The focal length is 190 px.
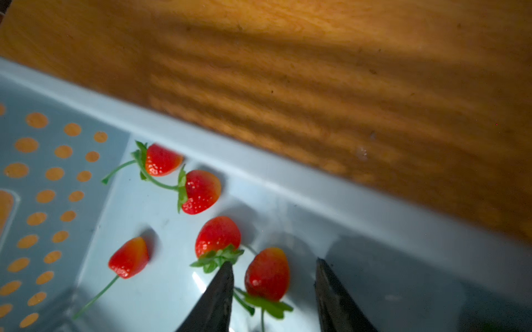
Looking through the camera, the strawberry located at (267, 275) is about 9.1 cm away.
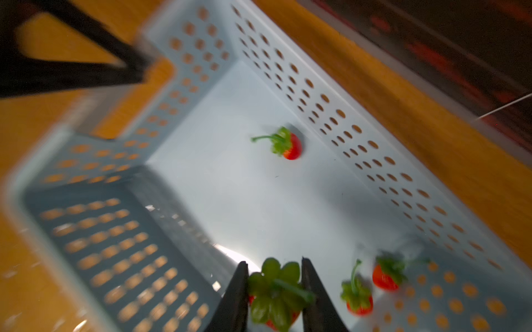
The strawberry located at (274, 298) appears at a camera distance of 8.0 cm.
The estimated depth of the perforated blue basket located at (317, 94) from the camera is 15.8 cm.
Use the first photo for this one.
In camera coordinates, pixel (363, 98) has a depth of 10.6 cm.
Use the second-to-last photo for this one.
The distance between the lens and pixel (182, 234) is 12.7 cm.
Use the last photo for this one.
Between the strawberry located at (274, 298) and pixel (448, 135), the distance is 30.2 cm.
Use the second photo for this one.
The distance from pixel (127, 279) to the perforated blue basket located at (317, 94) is 21.2 cm.
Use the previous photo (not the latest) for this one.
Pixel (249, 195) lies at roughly 11.6 cm from the camera.
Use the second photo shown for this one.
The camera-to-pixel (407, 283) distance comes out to 19.2 cm.
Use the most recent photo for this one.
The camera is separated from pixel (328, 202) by 22.6 cm.
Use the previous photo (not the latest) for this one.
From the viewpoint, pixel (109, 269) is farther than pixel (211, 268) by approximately 4.2 cm.
